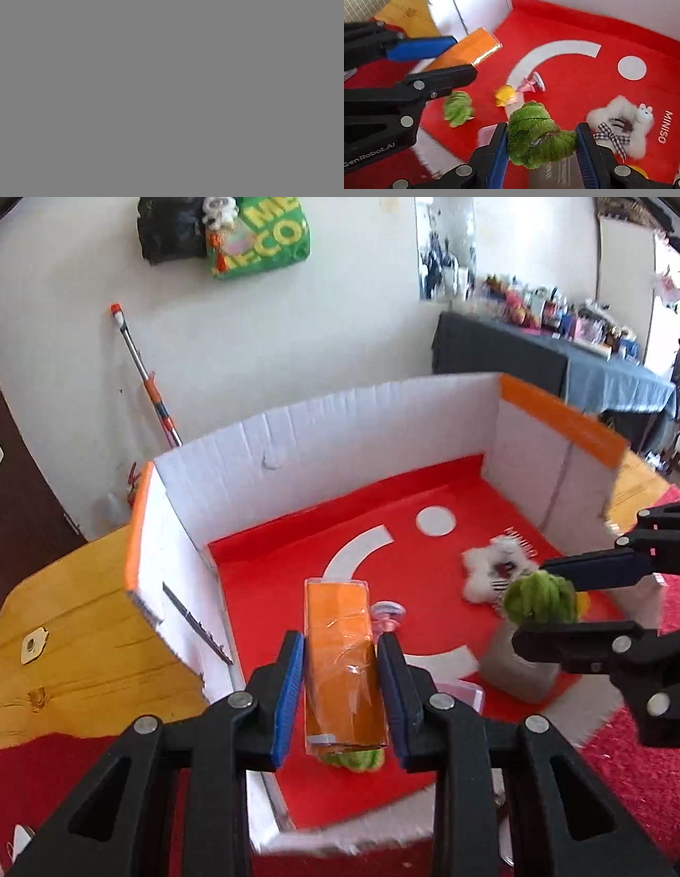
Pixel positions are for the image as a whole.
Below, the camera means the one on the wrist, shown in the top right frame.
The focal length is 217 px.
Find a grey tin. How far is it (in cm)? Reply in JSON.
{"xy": [557, 184], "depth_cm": 14.0}
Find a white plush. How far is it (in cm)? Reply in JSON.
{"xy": [624, 127], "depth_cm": 16.7}
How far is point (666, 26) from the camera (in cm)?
18.6
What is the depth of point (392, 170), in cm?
17.5
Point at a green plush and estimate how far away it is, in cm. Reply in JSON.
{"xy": [540, 138], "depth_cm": 10.0}
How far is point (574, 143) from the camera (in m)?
0.11
